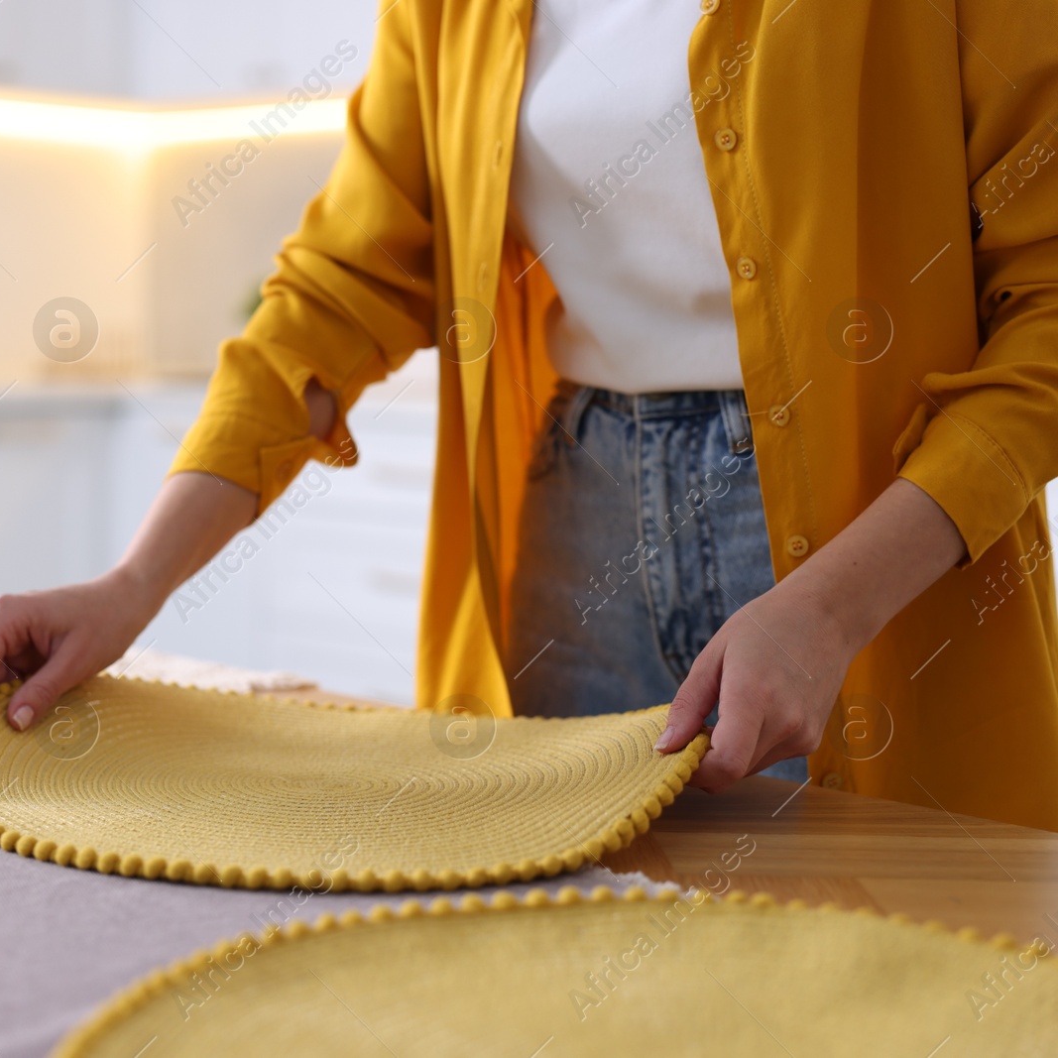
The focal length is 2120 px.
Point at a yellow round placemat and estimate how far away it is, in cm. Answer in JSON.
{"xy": [303, 790], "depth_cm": 100.6}
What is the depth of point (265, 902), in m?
0.885
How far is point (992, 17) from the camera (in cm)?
113.1
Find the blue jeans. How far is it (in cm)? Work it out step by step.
Pixel: (634, 549)
Opposite edges: (586, 714), (677, 394)
Span in pixels = √((677 − 586)² + (714 − 394)²) = 333 px
True span ≈ 20.2 cm
Depth = focal length × true span ÷ span in pixels = 2120 × 20.2 ÷ 333 = 128.6 cm
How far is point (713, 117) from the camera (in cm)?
119.2
